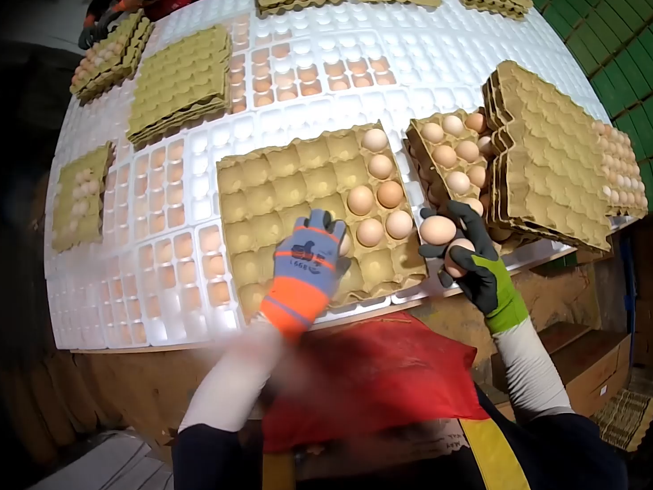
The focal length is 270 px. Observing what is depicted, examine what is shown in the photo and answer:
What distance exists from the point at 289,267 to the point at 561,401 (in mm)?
418

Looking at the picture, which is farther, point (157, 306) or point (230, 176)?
point (157, 306)

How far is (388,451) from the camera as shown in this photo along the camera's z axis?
158 mm

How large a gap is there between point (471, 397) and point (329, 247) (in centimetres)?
23.0

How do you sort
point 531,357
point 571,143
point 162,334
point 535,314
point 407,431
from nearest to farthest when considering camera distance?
1. point 407,431
2. point 531,357
3. point 571,143
4. point 162,334
5. point 535,314

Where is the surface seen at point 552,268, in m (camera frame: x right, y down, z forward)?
(1.391, 0.153, 1.262)

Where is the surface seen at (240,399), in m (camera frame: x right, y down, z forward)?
(-0.105, 0.180, 0.273)

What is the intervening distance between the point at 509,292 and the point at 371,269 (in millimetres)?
210

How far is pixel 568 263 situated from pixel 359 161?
4.003ft

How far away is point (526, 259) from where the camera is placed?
50.5cm

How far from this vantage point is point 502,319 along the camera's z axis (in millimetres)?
300

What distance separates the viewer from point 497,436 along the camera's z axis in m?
0.14

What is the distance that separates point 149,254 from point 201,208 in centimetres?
16.9

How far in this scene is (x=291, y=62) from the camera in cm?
59.4

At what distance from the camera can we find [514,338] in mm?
285

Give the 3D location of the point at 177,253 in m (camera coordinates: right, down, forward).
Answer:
(-0.338, 0.018, 0.553)

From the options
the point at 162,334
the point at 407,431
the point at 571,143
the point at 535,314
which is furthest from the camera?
the point at 535,314

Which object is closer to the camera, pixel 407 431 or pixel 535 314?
pixel 407 431

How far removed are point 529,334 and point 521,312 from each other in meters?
0.04

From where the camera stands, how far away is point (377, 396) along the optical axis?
216 millimetres

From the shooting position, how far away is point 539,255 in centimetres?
49.6

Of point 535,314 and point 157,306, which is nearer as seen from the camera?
point 157,306

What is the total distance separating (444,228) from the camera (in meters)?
0.34
